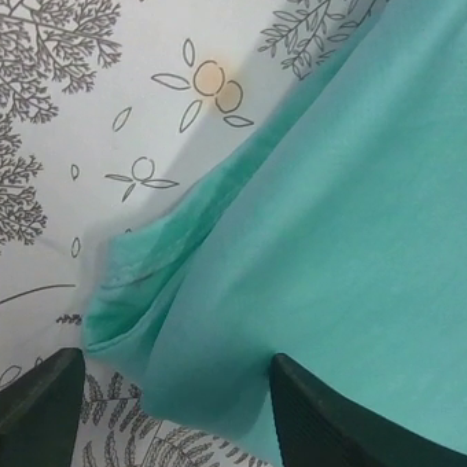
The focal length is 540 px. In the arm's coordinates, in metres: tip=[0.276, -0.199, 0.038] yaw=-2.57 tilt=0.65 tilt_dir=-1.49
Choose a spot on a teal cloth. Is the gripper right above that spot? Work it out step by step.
Teal cloth: at (415, 234)
Where the gripper would land: (172, 362)
Offset right in the image ≈ 0.073 m
Offset up in the image ≈ 0.032 m
Image right, in the arm's axes = (cos(yaw), sin(yaw)) = (cos(-2.57), sin(-2.57)) = (-0.841, -0.541)
Image up, in the arm's axes = (-sin(yaw), cos(yaw)) = (0.541, -0.841)
Move = offset right × image right + offset up × image up = 0.073 × (-0.841, -0.541) + 0.032 × (0.541, -0.841) = (-0.044, -0.066) m
New position = tip + move = (0.276, -0.199) + (-0.044, -0.066) = (0.232, -0.265) m
Length of the move = √((-0.044)² + (-0.066)²) = 0.079 m
Lined up (within 0.02 m)? 0.079 ≥ 0.02, so no
